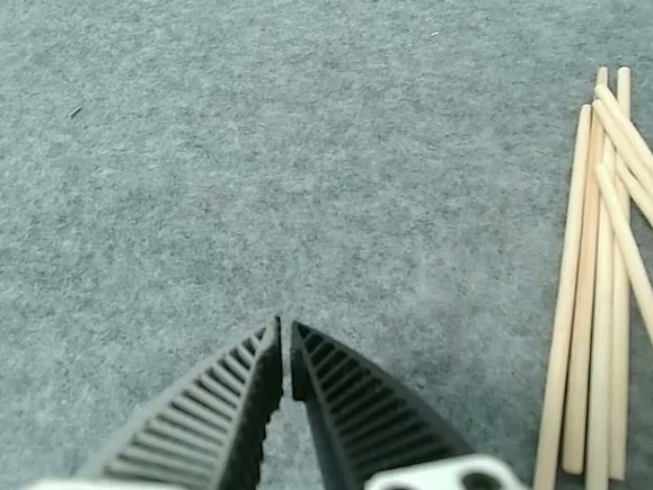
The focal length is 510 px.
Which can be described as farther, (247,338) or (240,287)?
(240,287)

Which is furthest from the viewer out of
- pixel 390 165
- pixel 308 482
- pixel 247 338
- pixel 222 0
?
pixel 222 0

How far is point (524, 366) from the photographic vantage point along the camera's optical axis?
17.0 centimetres

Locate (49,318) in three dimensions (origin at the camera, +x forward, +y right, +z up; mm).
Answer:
(210, -113, -30)

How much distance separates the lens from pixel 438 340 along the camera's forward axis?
0.178 metres

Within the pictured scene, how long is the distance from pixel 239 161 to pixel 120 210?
5.8 cm

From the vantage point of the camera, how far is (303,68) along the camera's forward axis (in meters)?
0.252

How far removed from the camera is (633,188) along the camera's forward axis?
0.183m

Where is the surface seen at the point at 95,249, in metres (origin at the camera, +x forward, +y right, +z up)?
(0.222, -0.100, -0.002)

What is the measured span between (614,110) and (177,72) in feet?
0.678

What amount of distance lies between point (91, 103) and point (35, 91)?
0.040 meters

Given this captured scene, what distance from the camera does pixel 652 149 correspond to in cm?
19.6

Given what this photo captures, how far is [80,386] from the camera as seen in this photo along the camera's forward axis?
19.3cm

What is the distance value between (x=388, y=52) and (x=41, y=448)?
8.75 inches

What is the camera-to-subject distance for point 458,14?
0.825 ft

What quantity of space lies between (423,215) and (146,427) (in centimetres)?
13.9

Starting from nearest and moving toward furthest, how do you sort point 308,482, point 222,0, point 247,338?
point 247,338 < point 308,482 < point 222,0

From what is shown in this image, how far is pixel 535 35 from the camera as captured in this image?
23.6 cm

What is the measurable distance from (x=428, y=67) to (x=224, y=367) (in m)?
0.184

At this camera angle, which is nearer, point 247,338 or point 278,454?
point 247,338

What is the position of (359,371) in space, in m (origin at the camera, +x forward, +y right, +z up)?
(0.106, 0.007, -0.026)

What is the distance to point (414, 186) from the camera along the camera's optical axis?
207 millimetres

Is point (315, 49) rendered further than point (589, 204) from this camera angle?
Yes
